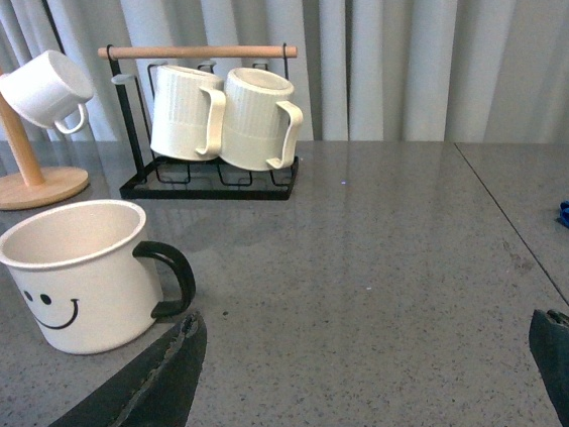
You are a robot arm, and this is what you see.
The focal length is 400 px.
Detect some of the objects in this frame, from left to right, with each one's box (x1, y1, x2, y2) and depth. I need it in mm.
white mug: [0, 200, 195, 354], 254 mm
white mug: [0, 50, 94, 134], 460 mm
wooden mug stand: [0, 94, 89, 210], 546 mm
black wire mug rack: [98, 43, 299, 200], 586 mm
white mug: [150, 65, 226, 161], 451 mm
white mug: [220, 68, 303, 171], 449 mm

